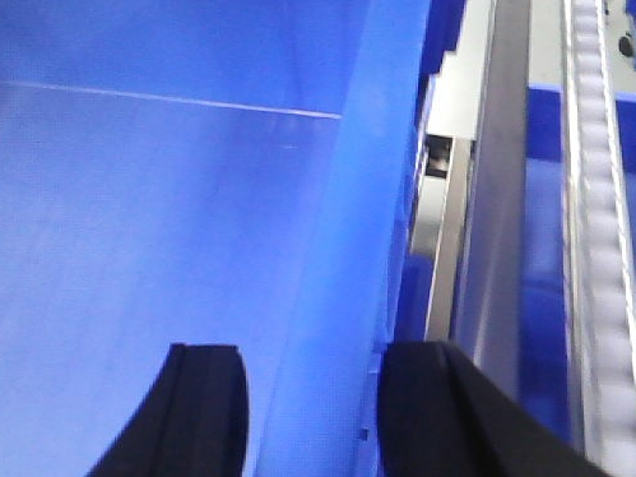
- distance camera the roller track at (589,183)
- 18.7 inches.
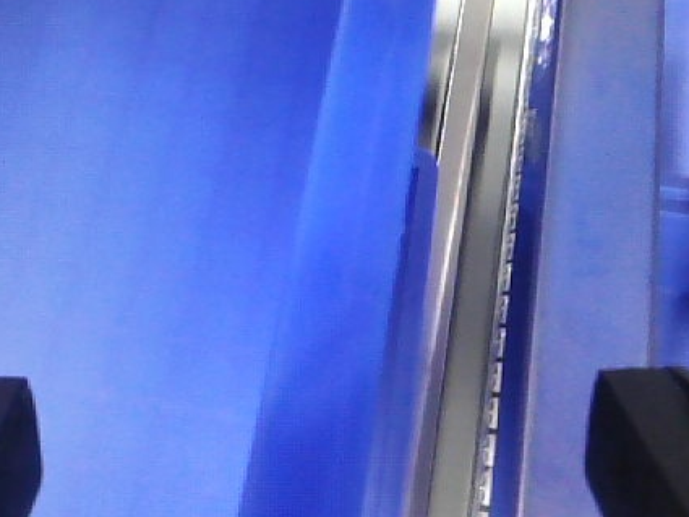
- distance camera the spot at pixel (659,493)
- 3.8 inches.
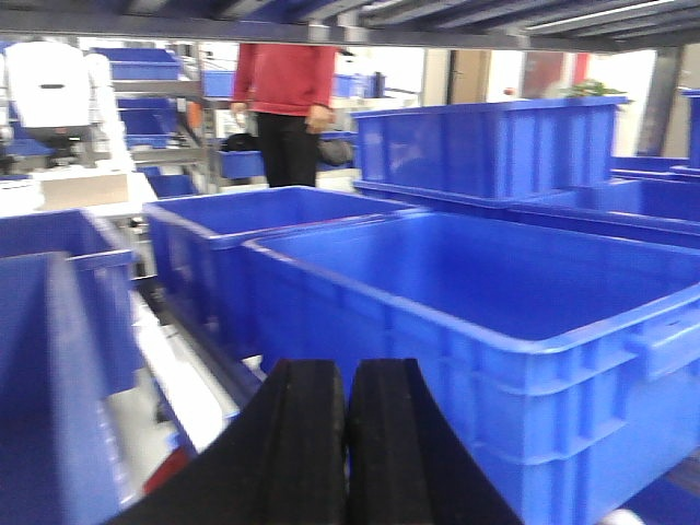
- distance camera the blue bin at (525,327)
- 26.0 inches.
